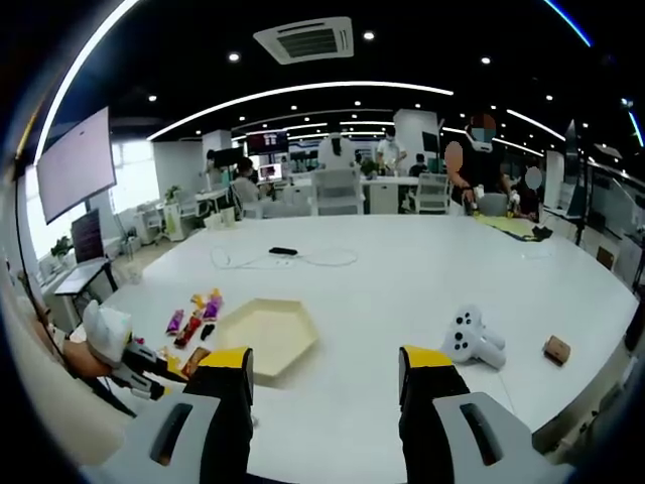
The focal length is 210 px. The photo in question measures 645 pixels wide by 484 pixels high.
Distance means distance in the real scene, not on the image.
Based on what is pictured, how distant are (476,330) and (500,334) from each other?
0.111 m

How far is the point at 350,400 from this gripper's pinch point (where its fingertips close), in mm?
222

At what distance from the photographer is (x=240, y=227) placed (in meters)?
1.156

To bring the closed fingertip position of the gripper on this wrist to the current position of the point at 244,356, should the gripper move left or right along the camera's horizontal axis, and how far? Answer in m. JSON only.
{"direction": "left", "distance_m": 0.051}

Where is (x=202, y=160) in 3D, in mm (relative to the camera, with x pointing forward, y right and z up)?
(5328, -3805, 2737)

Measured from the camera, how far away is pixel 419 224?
1.001 m

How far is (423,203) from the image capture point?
2612 millimetres

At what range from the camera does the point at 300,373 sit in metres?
0.317

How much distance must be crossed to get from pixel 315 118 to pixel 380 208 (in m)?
3.835

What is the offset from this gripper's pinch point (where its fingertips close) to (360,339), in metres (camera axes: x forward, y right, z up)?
(0.257, 0.055, -0.117)

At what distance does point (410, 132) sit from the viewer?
15.548ft

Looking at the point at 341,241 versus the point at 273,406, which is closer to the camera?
the point at 273,406

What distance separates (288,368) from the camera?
0.327 meters

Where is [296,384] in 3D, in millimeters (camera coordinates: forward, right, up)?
(296, -48, -220)

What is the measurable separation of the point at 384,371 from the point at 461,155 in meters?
1.440

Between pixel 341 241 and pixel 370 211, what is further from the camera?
pixel 370 211

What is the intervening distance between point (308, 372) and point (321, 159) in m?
2.345

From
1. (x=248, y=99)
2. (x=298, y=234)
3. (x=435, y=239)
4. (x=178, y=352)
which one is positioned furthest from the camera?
(x=248, y=99)

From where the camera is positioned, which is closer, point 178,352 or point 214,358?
point 214,358

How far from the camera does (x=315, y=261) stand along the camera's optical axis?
27.68 inches

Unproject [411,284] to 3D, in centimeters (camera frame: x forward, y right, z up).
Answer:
(53.8, 23.0, -9.4)

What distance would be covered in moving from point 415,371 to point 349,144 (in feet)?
8.383

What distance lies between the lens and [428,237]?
0.838 metres

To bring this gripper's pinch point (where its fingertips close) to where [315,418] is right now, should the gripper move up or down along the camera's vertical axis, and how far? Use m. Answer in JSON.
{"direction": "down", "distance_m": 0.189}

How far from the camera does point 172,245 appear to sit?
10.755 ft

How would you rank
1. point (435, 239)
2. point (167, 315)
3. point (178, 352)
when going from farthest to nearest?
1. point (435, 239)
2. point (167, 315)
3. point (178, 352)

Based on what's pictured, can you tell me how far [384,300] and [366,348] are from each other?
0.154 metres
